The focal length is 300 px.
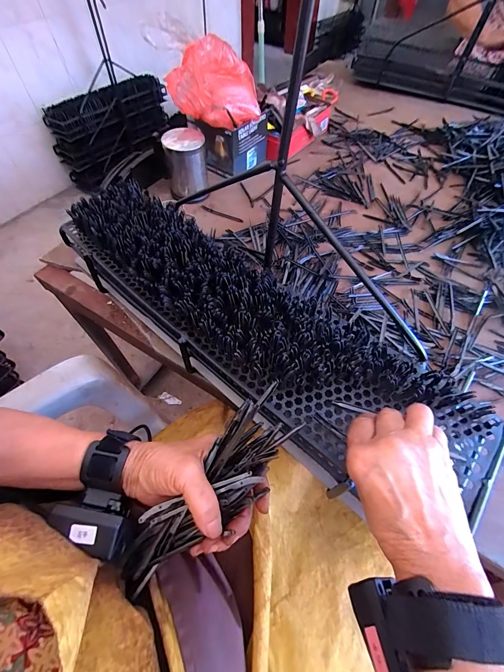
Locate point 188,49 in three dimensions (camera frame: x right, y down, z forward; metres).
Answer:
(-0.112, -0.511, 0.510)

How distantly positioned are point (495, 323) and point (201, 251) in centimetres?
47.8

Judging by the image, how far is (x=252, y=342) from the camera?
306mm

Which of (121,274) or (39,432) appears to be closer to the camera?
(39,432)

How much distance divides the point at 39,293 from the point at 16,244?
0.435 m

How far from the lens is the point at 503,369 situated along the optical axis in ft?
1.430

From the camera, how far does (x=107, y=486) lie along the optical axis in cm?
26.4

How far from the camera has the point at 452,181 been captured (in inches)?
26.48

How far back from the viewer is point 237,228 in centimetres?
59.0

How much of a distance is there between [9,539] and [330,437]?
262 mm

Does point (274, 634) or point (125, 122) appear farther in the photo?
point (125, 122)

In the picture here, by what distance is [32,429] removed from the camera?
26.7cm

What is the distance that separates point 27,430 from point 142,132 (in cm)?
167.1

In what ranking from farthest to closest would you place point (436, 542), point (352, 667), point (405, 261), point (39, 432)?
point (405, 261), point (352, 667), point (39, 432), point (436, 542)

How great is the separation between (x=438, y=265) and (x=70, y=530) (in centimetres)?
64.3

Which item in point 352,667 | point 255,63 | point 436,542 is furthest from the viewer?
point 255,63

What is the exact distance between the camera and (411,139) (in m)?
0.757

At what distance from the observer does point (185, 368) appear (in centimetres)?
42.6

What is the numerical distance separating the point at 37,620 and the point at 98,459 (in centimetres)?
9.7

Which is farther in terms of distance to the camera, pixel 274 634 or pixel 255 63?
pixel 255 63

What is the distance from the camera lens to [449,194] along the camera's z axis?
2.155 feet

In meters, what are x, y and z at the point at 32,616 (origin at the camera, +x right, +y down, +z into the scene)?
(-0.138, 0.175, 0.199)

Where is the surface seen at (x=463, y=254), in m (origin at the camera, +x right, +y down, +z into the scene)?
(0.404, -0.158, 0.567)
